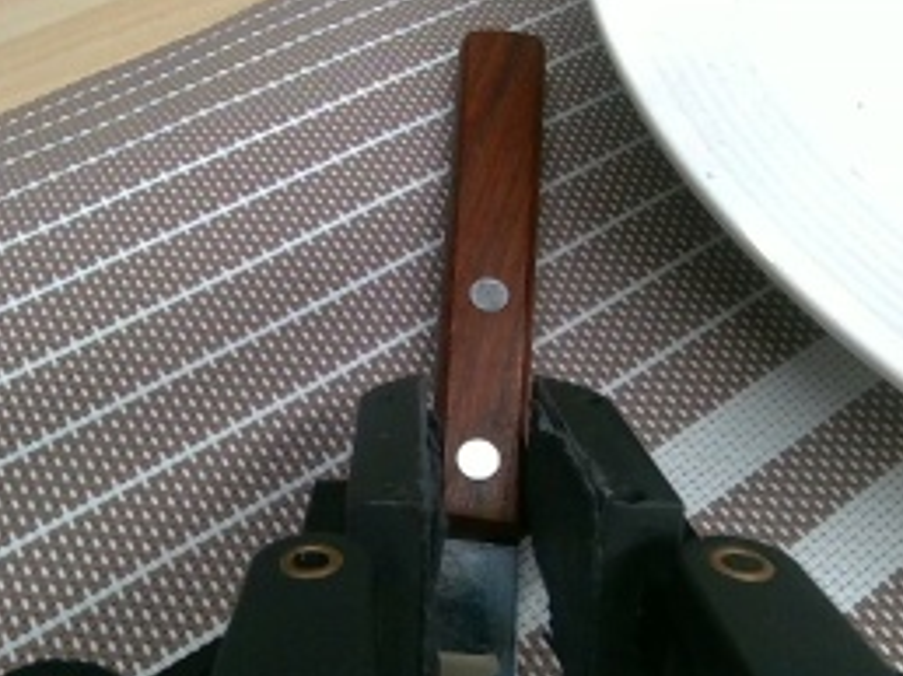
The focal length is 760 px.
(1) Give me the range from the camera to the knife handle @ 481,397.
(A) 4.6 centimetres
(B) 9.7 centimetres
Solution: B
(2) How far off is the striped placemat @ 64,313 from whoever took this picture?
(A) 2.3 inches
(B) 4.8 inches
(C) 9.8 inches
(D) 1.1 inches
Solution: B
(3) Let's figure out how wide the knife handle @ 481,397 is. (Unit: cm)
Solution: 1.2 centimetres
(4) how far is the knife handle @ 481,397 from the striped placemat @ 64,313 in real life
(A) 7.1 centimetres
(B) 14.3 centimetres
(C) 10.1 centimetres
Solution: A
